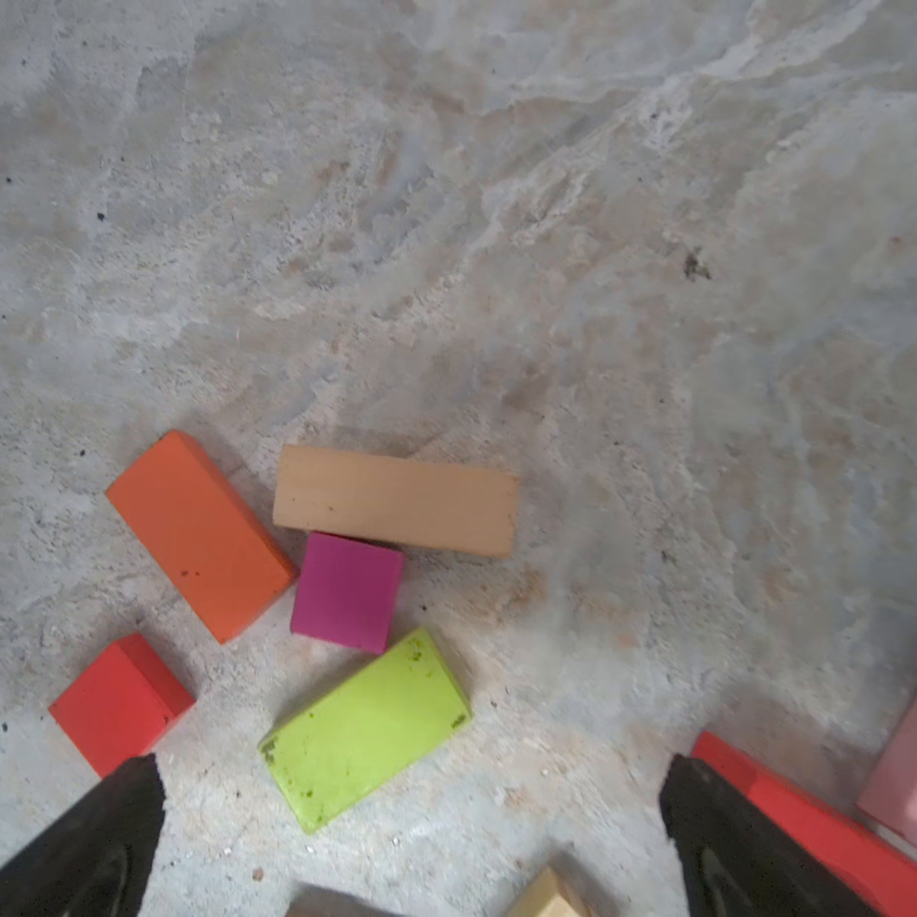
- Relative to the small ridged block at pixel 377,724, tell me if the square block at pixel 122,704 is right or left in the image.
- Left.
- Name the horizontal side of the small tan block at pixel 356,494, as seen in the picture, where the gripper is.
- Right.
- Compared to the magenta cube at pixel 351,571, is the square block at pixel 122,704 more to the left or to the right in this photo?
- Left.
- In this photo, which way must the magenta cube at pixel 351,571 travel vertically to reach the small ridged block at pixel 377,724: up or down?
- Down.
- Toward the small ridged block at pixel 377,724 in the image: is the small tan block at pixel 356,494 moved up or down?
- Down.
- in the photo, does the small tan block at pixel 356,494 have to go down or up to get to the square block at pixel 122,704?
- Down.
